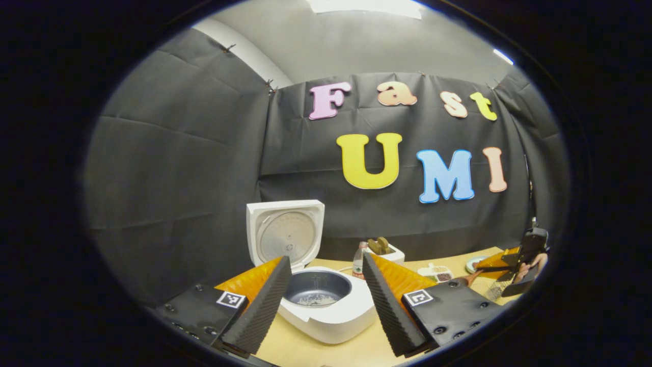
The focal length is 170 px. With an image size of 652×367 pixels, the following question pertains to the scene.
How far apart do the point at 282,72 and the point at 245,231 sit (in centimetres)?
299.0

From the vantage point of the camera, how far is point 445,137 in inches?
27.19

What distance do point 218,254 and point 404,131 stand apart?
1220 mm

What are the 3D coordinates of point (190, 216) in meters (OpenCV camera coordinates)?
(-0.593, 0.153, 0.506)

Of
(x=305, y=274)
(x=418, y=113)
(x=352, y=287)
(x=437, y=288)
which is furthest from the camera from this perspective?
(x=418, y=113)

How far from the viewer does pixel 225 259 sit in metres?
0.642

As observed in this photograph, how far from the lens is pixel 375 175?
805 millimetres

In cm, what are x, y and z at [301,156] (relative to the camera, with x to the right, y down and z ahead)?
(-16.0, -20.0, 95.9)

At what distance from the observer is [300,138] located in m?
0.984

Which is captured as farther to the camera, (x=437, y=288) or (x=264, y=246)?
(x=264, y=246)

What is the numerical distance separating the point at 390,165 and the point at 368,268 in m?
0.749

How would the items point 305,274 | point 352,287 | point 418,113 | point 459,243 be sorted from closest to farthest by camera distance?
point 352,287 < point 305,274 < point 459,243 < point 418,113

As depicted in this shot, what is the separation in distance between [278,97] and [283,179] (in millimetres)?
821

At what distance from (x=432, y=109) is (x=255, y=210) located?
3.468ft

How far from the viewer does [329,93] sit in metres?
0.968

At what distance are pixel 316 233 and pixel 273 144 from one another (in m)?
0.787

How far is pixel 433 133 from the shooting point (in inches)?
28.28

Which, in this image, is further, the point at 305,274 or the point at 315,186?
the point at 315,186

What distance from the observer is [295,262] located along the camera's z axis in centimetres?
50.4

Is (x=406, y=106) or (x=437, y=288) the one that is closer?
(x=437, y=288)

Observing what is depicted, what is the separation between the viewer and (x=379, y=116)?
0.835 metres

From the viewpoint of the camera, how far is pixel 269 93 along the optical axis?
1149mm

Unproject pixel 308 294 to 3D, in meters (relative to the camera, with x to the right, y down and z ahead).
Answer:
(-0.071, 0.470, 0.481)
